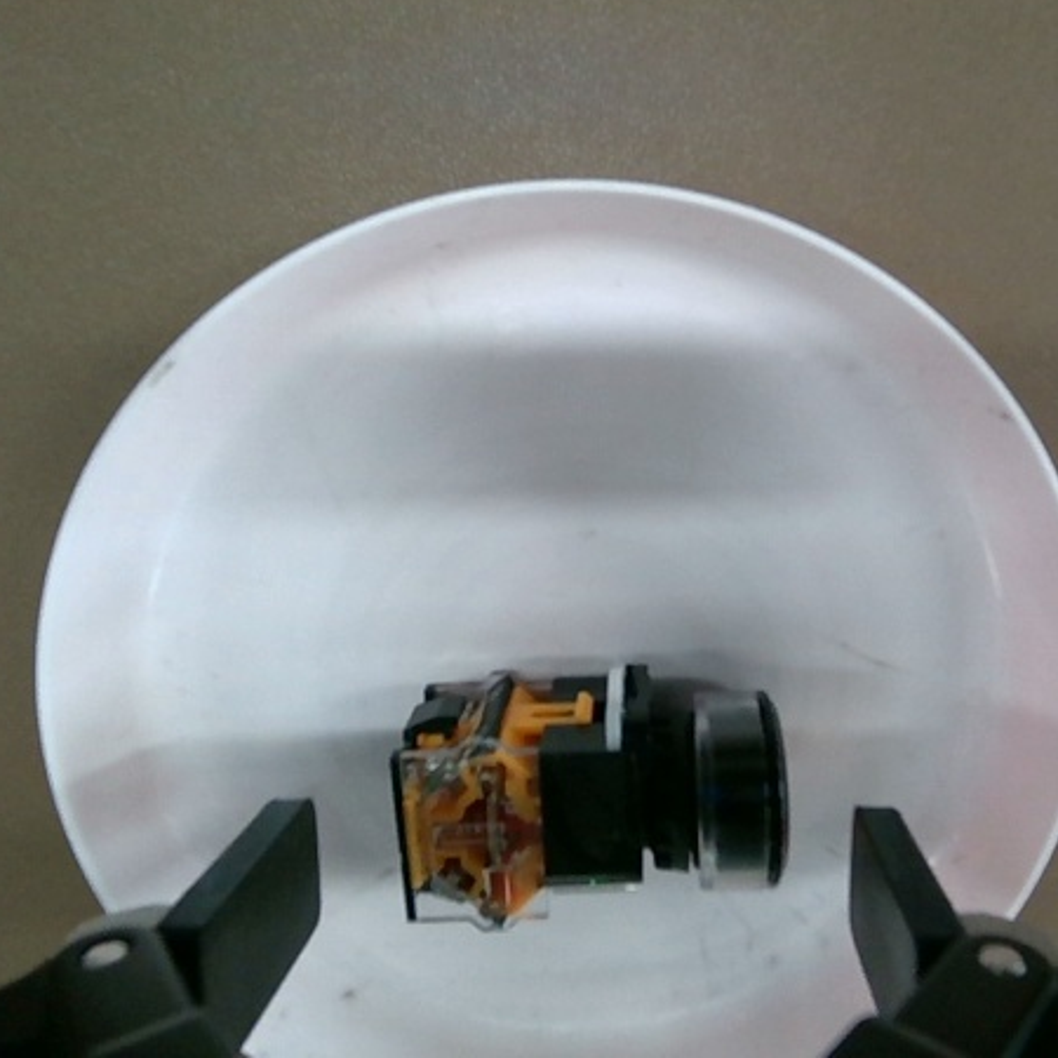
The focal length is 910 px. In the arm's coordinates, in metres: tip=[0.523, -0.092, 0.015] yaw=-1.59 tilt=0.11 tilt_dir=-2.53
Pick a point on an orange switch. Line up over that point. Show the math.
Orange switch: pixel (588, 814)
Spot straight below the gripper: (592, 829)
Error right in the picture ≈ -0.001 m
Error up in the picture ≈ 0.009 m
Picture right, in the arm's axes = (cos(yaw), sin(yaw)) = (cos(-1.59), sin(-1.59)) = (-0.019, -1.000)
Picture up, in the arm's axes = (-sin(yaw), cos(yaw)) = (1.000, -0.019)
Move = error right * picture right + error up * picture up = -0.001 * (-0.019, -1.000) + 0.009 * (1.000, -0.019) = (0.009, 0.001) m
New position = tip + move = (0.523, -0.092) + (0.009, 0.001) = (0.532, -0.091) m
Length of the move = sqrt(0.009^2 + 0.001^2) = 0.009 m
Lined up before the move (within 0.02 m)? 0.009 < 0.02, so yes
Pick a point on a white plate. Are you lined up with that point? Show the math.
White plate: pixel (556, 447)
Spot straight below the gripper: (592, 829)
Error right in the picture ≈ -0.005 m
Error up in the picture ≈ 0.067 m
Picture right, in the arm's axes = (cos(yaw), sin(yaw)) = (cos(-1.59), sin(-1.59)) = (-0.019, -1.000)
Picture up, in the arm's axes = (-sin(yaw), cos(yaw)) = (1.000, -0.019)
Move = error right * picture right + error up * picture up = -0.005 * (-0.019, -1.000) + 0.067 * (1.000, -0.019) = (0.067, 0.004) m
New position = tip + move = (0.523, -0.092) + (0.067, 0.004) = (0.590, -0.088) m
Length of the move = sqrt(0.067^2 + 0.004^2) = 0.067 m
Lined up (within 0.02 m)? 0.067 >= 0.02, so no
